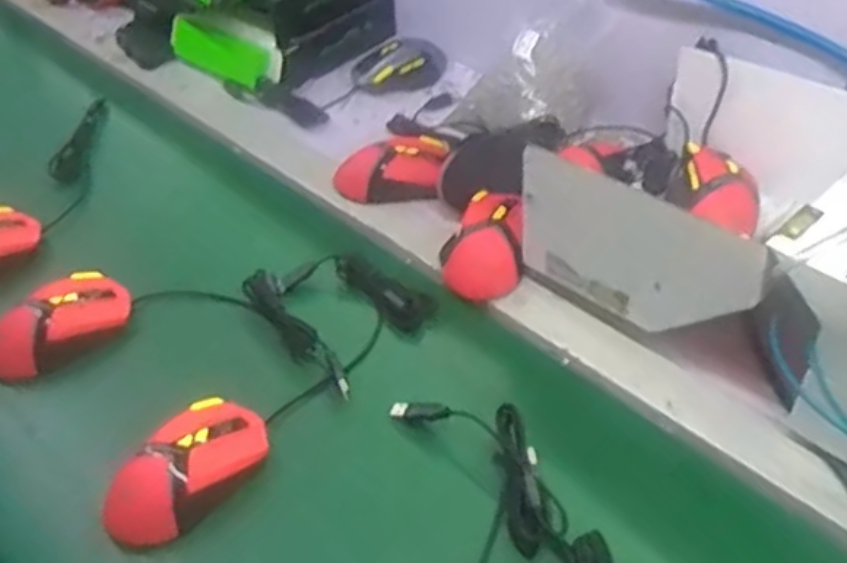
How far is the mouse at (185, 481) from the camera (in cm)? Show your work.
Edge pixels: (112, 540), (255, 411)
True size ~ 13.7 cm
Size in the image = sqrt((255 - 112)**2 + (540 - 411)**2) = 193 px
Focal length ~ 860 px
Depth = focal length * true size / size in the image = 860 * 13.7 / 193 = 61.0 cm
